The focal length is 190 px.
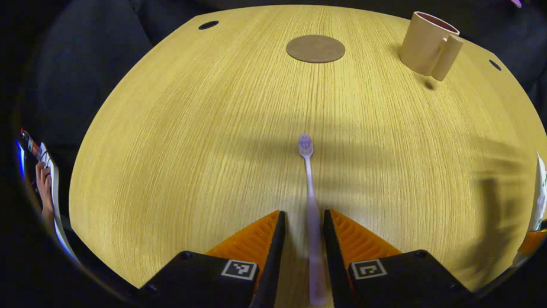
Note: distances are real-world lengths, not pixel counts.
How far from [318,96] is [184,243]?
0.693 ft

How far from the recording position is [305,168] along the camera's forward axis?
0.510 ft

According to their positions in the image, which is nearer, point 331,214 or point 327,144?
point 331,214

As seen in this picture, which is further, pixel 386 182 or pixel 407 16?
pixel 407 16

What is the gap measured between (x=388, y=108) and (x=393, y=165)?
72mm

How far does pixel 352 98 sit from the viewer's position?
0.576ft

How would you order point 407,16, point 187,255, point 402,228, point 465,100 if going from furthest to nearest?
1. point 407,16
2. point 465,100
3. point 402,228
4. point 187,255

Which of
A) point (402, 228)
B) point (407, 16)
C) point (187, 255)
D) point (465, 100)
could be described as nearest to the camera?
point (187, 255)

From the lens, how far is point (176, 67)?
0.257m

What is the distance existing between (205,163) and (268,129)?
0.070 meters

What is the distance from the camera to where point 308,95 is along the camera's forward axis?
0.608 ft

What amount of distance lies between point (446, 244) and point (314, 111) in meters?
0.200

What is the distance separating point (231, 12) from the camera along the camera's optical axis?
14.06 inches

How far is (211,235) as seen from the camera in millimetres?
143

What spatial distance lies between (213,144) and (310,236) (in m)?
0.127

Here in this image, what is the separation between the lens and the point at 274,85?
0.199m

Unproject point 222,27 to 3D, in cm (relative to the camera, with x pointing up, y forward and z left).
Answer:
(29.5, 30.8, 12.6)

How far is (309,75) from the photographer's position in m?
0.199

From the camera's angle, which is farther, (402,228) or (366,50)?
(366,50)

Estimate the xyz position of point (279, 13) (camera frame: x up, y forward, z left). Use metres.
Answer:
(0.346, 0.308, 0.005)

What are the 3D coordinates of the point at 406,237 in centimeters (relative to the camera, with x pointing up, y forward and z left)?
(-8.3, 11.3, -10.3)

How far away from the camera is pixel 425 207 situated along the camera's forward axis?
0.388 feet

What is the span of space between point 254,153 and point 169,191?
0.327 ft
